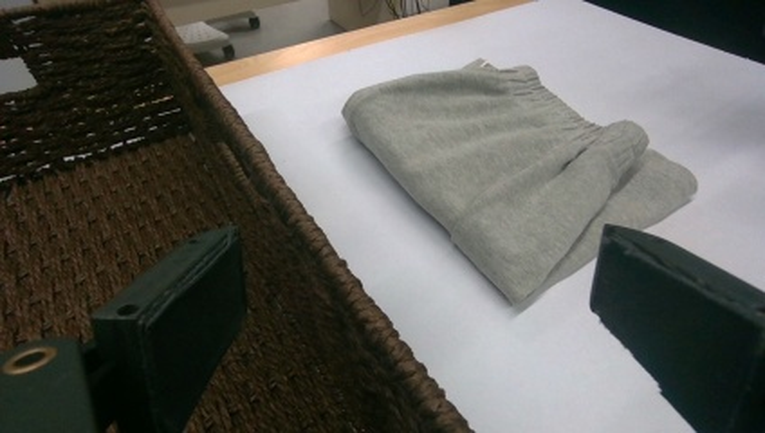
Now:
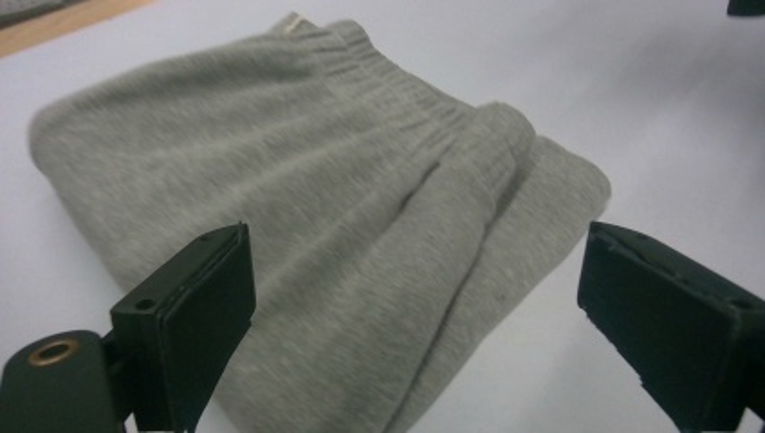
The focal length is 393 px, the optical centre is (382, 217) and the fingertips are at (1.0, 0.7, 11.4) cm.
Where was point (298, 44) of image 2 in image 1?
[501, 75]
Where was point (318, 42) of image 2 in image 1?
[511, 75]
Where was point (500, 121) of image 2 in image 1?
[628, 130]
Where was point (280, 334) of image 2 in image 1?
[499, 212]
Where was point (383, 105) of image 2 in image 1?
[550, 115]
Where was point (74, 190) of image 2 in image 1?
[380, 131]
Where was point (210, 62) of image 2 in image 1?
[453, 77]
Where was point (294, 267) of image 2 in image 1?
[503, 186]
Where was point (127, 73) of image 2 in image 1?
[406, 77]
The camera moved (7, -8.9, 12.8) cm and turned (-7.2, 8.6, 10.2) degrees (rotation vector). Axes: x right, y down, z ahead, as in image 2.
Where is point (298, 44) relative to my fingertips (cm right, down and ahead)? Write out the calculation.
In image 1: (501, 75)
Lens distortion: small
Without the rotation = (501, 75) rotated by (7.2, -8.6, -10.2) degrees = (412, 7)
Shift in x = 412 - 298 = 114 px
Pixels from centre = 412 - 382 = 30 px
Depth = (focal length * move right - pixels from centre * move ahead) / shift = (393 * 7 - 30 * 12.8) / 114 = (2751 - 384) / 114 = 2367 / 114 = 20.8 cm
Right of the camera = (x - centre x) * depth / focal length = (298 - 382) * 20.8 / 393 = -4.4 cm
Down from the camera = (y - centre y) * depth / focal length = (44 - 217) * 20.8 / 393 = -9.2 cm
From the fingertips = (right, down, depth) - fingertips = (-4.4, -9.2, 20.8) - (1.0, 0.7, 11.4) = (-5.4, -9.9, 9.4) cm
Between the fingers? no
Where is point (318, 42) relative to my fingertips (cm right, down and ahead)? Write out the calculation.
In image 1: (511, 75)
Lens distortion: small
Without the rotation = (511, 75) rotated by (7.2, -8.6, -10.2) degrees = (422, 6)
Shift in x = 422 - 318 = 104 px
Pixels from centre = 422 - 382 = 40 px
Depth = (focal length * move right - pixels from centre * move ahead) / shift = (393 * 7 - 40 * 12.8) / 104 = (2751 - 512) / 104 = 2239 / 104 = 21.5 cm
Right of the camera = (x - centre x) * depth / focal length = (318 - 382) * 21.5 / 393 = -3.5 cm
Down from the camera = (y - centre y) * depth / focal length = (42 - 217) * 21.5 / 393 = -9.6 cm
From the fingertips = (right, down, depth) - fingertips = (-3.5, -9.6, 21.5) - (1.0, 0.7, 11.4) = (-4.5, -10.3, 10.1) cm
Between the fingers? no
